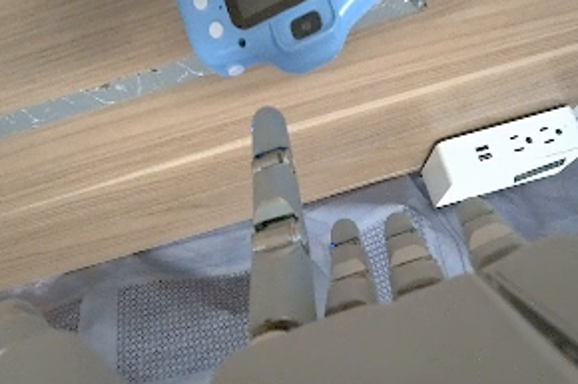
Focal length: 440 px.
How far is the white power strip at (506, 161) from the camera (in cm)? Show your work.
True size ~ 6.7 cm
Edge pixels: (495, 123), (513, 186)
Size in the image = sqrt((513 - 495)**2 + (186 - 123)**2) = 66 px
Distance from the camera = focal length * true size / size in the image = 440 * 6.7 / 66 = 44.7 cm
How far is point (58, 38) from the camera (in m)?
0.214
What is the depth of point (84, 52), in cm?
22.6
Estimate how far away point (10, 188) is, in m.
0.323
